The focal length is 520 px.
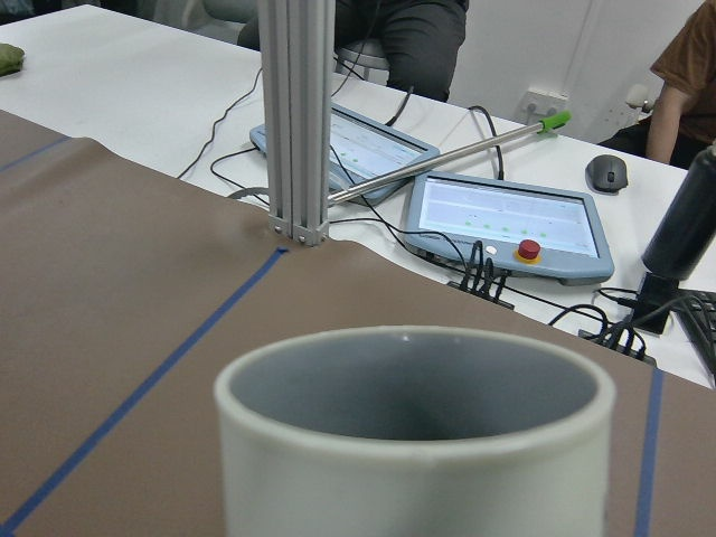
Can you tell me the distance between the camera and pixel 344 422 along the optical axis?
0.484 ft

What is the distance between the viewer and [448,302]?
1.795 feet

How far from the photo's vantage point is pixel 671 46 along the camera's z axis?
4.666 ft

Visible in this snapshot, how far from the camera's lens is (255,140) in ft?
3.070

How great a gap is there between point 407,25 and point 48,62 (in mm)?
885

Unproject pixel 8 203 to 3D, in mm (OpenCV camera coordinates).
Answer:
(-421, -77, 618)

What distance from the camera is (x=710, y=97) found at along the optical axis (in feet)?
4.650

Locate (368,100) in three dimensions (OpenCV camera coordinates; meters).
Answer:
(0.023, -0.374, 1.158)

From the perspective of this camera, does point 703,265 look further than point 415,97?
No

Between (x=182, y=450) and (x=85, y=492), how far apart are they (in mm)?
71

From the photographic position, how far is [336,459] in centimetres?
8.3

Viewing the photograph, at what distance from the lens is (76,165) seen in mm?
689

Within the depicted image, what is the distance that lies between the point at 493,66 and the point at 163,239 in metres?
2.064

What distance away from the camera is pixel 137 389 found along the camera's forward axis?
1.446 ft

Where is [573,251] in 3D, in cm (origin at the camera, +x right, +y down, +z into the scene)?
(31.3, -2.3, 75.2)

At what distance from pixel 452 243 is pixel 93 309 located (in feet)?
1.511

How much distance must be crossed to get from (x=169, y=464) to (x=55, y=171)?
0.467m

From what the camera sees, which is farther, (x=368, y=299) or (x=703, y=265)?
(x=703, y=265)

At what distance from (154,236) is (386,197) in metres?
0.395

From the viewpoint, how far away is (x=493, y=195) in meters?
0.851

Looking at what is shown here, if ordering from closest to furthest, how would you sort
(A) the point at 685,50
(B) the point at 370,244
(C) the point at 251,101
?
(B) the point at 370,244 → (C) the point at 251,101 → (A) the point at 685,50

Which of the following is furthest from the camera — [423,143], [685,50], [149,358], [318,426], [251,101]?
[685,50]

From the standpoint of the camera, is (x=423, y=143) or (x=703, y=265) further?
(x=423, y=143)
